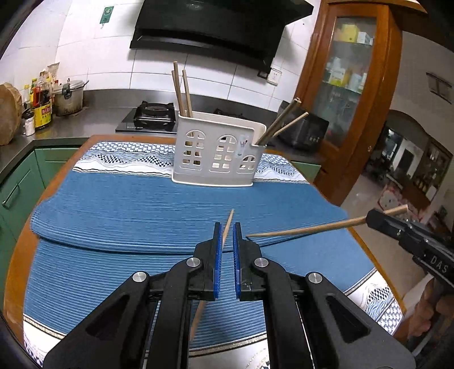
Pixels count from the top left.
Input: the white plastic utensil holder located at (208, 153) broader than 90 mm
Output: yep
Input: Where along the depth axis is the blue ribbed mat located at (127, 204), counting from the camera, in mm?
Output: 271 mm
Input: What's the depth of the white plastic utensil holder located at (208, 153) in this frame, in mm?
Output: 339 mm
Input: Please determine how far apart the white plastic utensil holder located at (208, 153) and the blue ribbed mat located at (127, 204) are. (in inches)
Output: 7 in
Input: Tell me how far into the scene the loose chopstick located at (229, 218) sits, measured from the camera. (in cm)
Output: 31 cm
